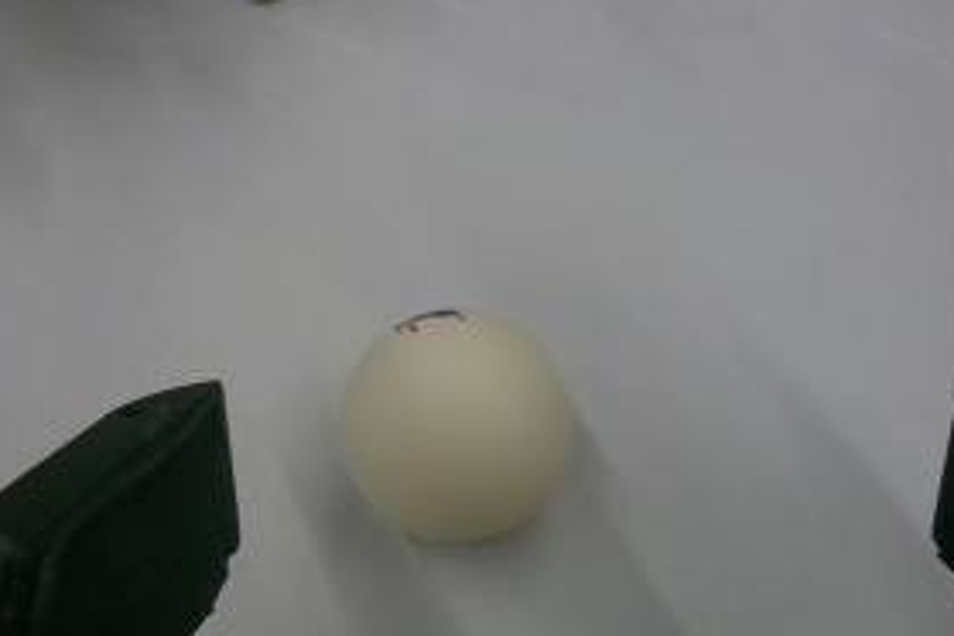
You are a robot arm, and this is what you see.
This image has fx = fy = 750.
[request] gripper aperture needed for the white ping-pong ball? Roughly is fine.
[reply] roughly 39mm
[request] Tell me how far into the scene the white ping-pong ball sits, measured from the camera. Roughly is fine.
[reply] roughly 113mm
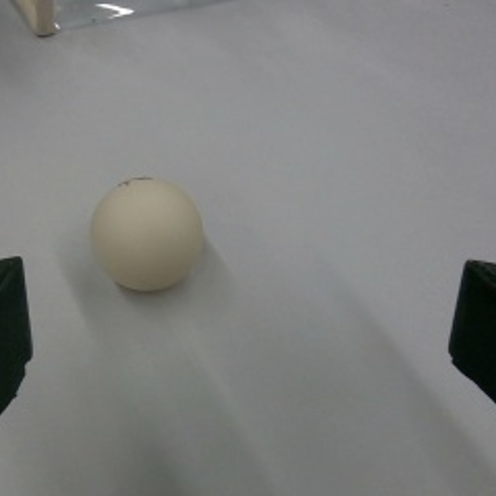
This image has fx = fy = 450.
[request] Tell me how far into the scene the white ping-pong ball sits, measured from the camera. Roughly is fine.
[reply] roughly 143mm
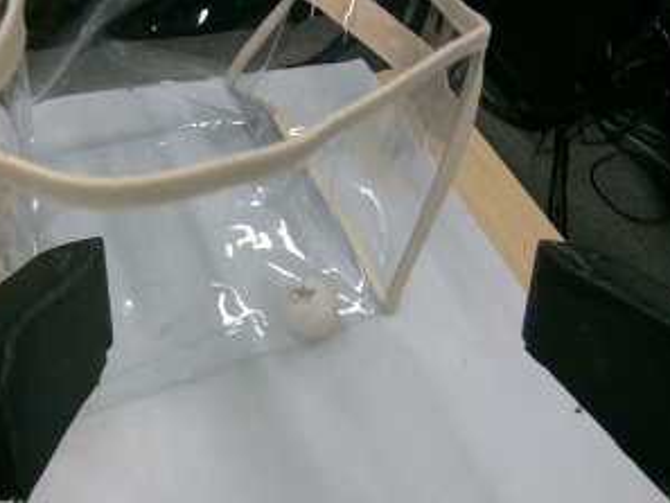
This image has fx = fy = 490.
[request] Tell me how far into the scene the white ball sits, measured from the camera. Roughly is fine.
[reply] roughly 317mm
